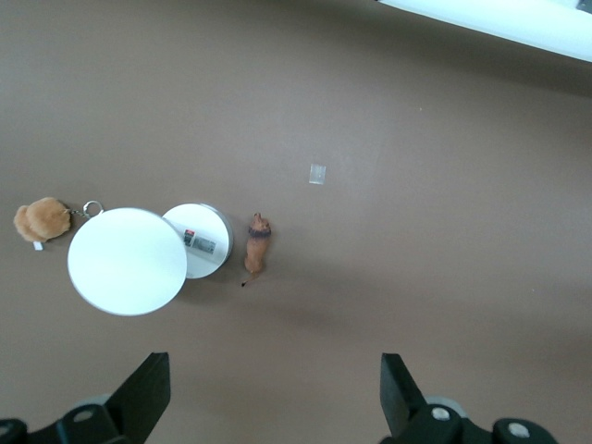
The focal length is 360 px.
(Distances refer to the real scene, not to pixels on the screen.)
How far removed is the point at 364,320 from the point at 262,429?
26.3cm

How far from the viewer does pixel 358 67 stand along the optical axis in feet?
1.847

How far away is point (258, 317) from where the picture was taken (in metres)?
0.601

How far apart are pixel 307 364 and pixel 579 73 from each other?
646mm

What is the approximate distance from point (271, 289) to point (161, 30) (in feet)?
1.468

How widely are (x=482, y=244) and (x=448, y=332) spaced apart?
15.9cm

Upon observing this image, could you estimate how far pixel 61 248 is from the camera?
0.589m

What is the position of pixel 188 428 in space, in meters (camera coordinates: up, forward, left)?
(-0.353, 0.619, 0.193)

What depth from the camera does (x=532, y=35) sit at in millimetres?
515

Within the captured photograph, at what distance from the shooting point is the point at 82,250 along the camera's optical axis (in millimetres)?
363

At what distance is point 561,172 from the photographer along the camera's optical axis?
1.906 feet

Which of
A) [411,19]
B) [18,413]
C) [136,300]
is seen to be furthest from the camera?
[18,413]

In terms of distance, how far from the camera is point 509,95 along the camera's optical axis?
56.9cm

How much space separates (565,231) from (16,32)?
937 millimetres

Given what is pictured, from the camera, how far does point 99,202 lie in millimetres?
582

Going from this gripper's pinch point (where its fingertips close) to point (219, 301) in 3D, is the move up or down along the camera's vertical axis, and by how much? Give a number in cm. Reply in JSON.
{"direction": "down", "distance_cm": 6.3}

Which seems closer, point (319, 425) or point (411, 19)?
point (411, 19)

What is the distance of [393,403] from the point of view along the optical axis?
12.9 cm

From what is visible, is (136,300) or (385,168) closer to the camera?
(136,300)

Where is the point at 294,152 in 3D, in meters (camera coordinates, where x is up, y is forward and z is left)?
(0.119, 0.576, 0.007)

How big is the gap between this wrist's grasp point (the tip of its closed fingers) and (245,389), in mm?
506

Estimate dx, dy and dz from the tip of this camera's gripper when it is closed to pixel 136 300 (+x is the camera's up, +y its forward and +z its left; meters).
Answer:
(-0.017, 0.216, 0.163)

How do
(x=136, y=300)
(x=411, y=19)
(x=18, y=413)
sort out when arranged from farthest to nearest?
1. (x=18, y=413)
2. (x=411, y=19)
3. (x=136, y=300)

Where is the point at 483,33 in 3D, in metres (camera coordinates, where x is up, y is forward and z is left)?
(0.302, 0.558, -0.290)

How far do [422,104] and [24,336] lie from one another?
0.764 meters

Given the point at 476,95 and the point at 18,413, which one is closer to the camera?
the point at 476,95

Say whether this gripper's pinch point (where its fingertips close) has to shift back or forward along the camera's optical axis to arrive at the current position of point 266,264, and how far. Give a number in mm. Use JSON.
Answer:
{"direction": "forward", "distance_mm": 429}
